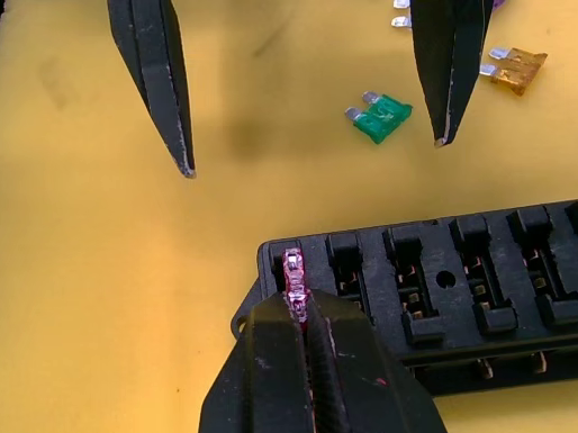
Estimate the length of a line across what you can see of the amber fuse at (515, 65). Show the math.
Physical span ≈ 1.9 cm
Endpoints: (489, 51), (535, 75)
Span in pixels = √((535 - 489)² + (75 - 51)²) = 52 px
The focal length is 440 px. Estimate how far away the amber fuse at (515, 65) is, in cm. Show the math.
Distance from the camera = focal length × physical span / span in pixels = 440 × 1.9 / 52 = 16.1 cm
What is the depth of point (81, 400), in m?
0.131
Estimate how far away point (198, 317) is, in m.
0.137
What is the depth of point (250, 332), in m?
0.077
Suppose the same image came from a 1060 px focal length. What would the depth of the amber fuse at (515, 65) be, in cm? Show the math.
Distance from the camera = focal length × physical span / span in pixels = 1060 × 1.9 / 52 = 38.7 cm
